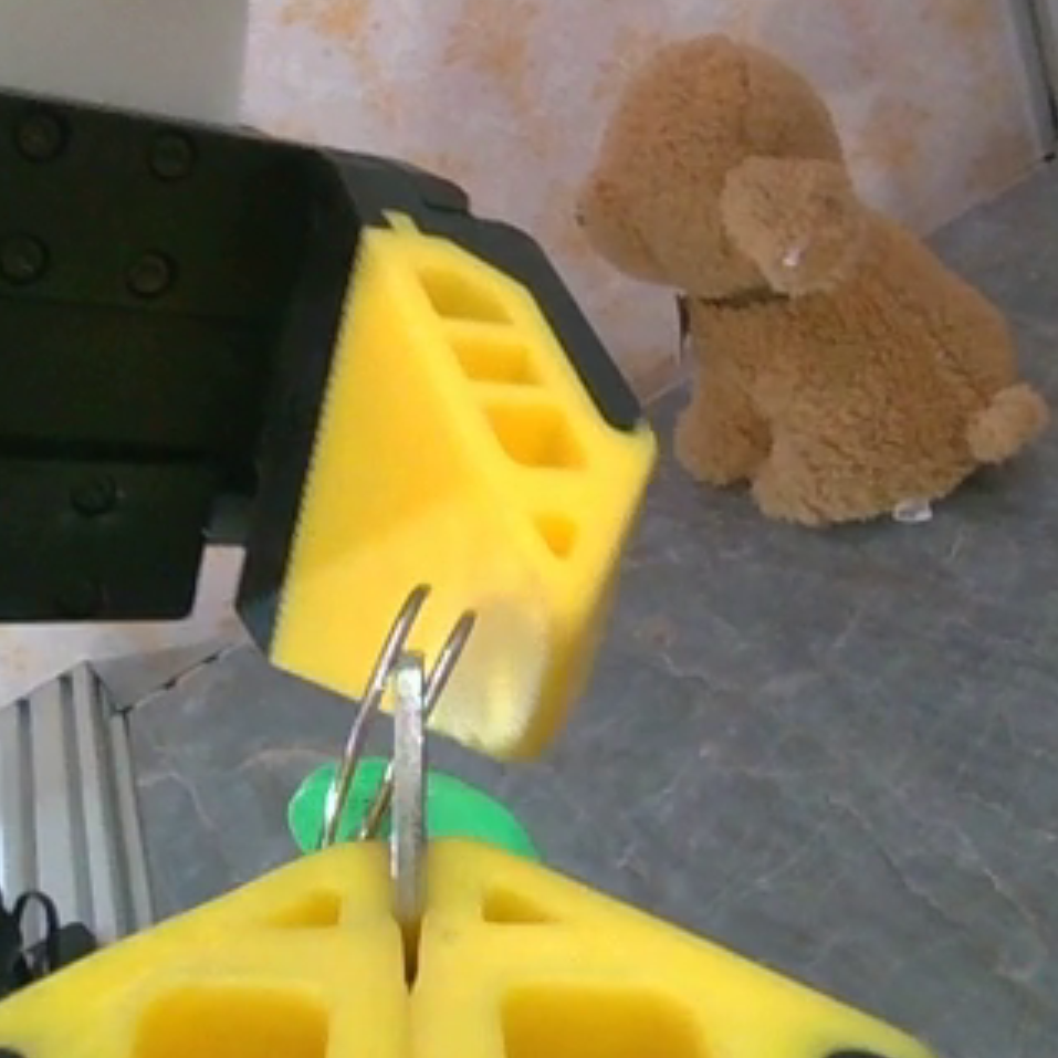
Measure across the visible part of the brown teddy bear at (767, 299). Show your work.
Physical span ≈ 22.5 cm
Endpoints: (615, 114), (934, 501)
Apparent span = √((934 - 615)² + (501 - 114)²) = 502 px
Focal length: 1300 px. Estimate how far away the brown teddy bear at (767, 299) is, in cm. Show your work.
Depth = focal length · physical span / apparent span = 1300 · 22.5 / 502 = 58.3 cm
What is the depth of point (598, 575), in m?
0.119
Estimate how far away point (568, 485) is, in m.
0.127
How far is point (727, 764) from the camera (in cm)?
53.4
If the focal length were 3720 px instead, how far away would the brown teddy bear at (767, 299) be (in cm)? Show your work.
Depth = focal length · physical span / apparent span = 3720 · 22.5 / 502 = 166.7 cm
